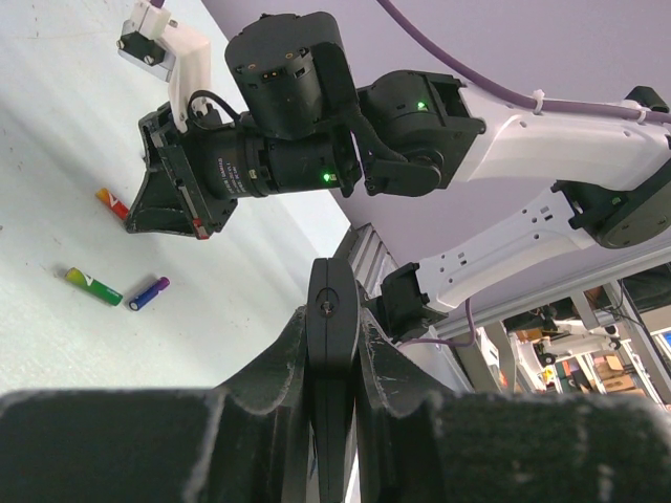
From the viewpoint of this photo, pixel (449, 380) is 85 cm away.
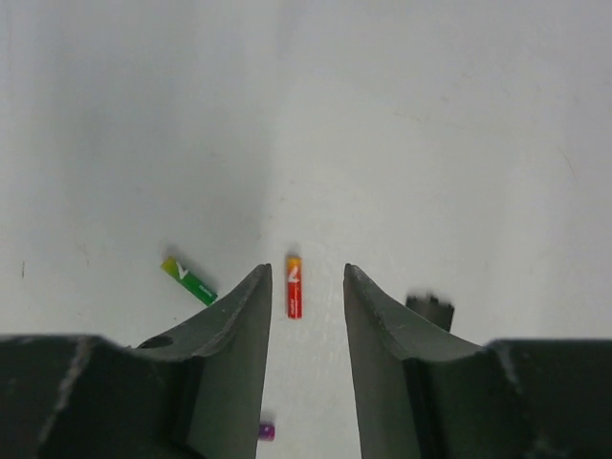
From the viewpoint of this photo, pixel (186, 354) is 7 cm away.
